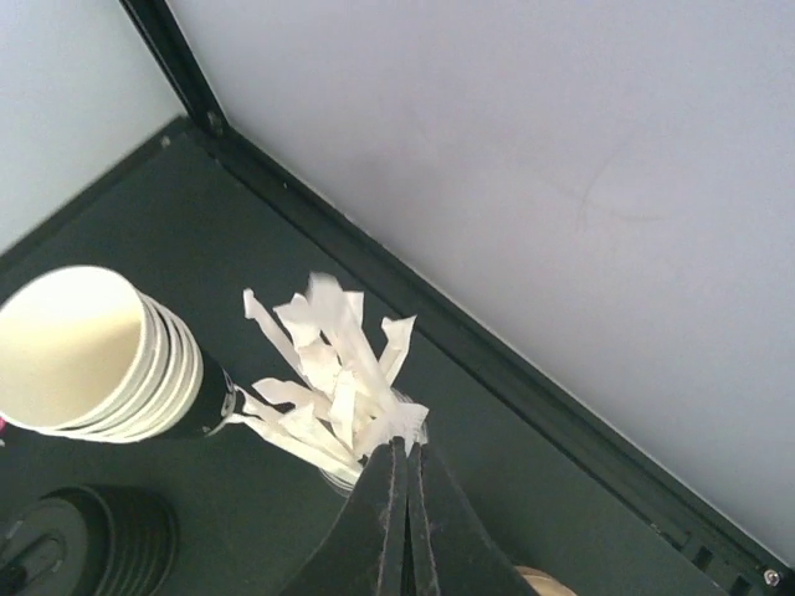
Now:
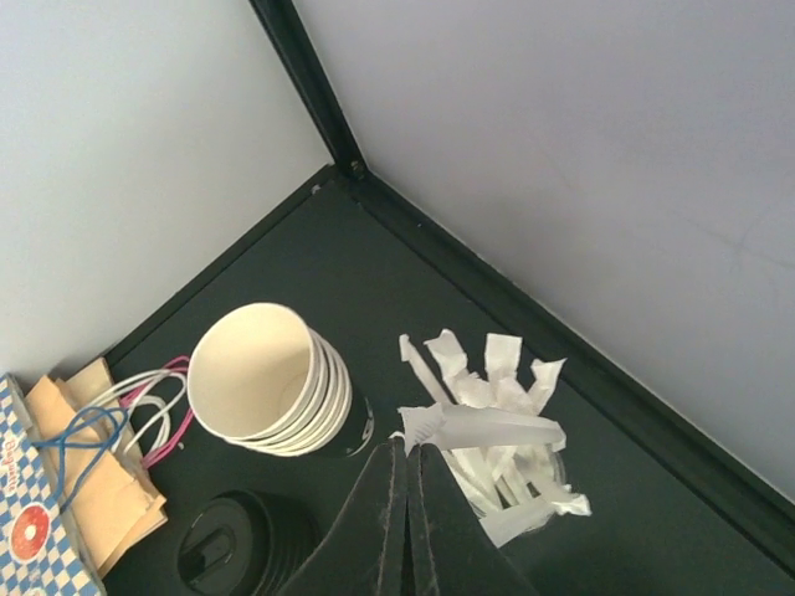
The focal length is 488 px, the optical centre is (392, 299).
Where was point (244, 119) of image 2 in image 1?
[64, 51]
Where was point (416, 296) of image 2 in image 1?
[280, 260]
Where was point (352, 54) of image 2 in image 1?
out of view
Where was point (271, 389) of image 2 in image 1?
[103, 367]
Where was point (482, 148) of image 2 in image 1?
[340, 96]
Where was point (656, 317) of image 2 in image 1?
[513, 274]
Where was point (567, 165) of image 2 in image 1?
[424, 115]
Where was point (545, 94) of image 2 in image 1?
[398, 33]
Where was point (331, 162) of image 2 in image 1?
[183, 112]
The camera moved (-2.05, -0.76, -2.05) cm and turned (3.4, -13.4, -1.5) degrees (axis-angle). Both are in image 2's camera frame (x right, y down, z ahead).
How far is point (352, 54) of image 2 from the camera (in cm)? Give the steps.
Same point in image 1: out of view, so can't triangulate
Depth ≈ 42.5 cm
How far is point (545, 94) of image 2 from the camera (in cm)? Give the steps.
Same point in image 1: (398, 33)
Lens distortion: small
Without the rotation = (398, 33) rotated by (-3.4, 13.4, 1.5) degrees = (519, 63)
Shift in y = 63 - 94 = -31 px
Pixels from centre = 63 - 299 = -236 px
Depth = (focal length × move down - pixels from centre × move ahead) / shift = (488 × (-0.76) - (-236) × (-2.05)) / (-31) = (-370.88 - 483.8) / (-31) = -854.68 / (-31) = 27.6 cm
